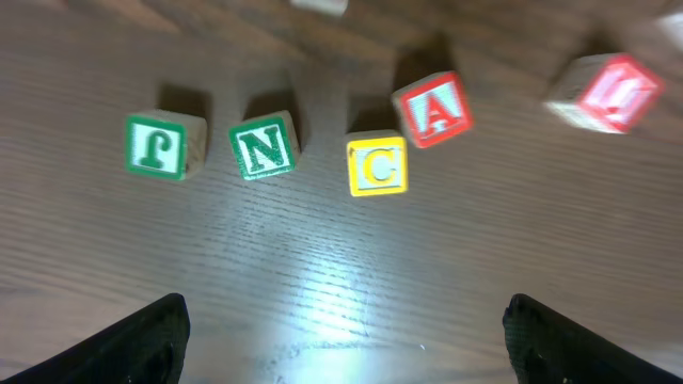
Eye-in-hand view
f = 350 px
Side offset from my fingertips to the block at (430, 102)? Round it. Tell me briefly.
0.04 m right, approximately.
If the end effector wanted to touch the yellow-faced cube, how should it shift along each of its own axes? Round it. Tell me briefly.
0.02 m right, 0.01 m up and 0.10 m forward, gripper frame.
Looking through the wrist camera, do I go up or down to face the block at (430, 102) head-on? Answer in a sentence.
It has to go up to point at the block at (430, 102).
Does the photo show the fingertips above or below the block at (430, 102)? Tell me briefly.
The fingertips appear below the block at (430, 102) in the photo.
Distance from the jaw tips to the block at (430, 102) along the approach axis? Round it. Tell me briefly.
Estimated 0.10 m.
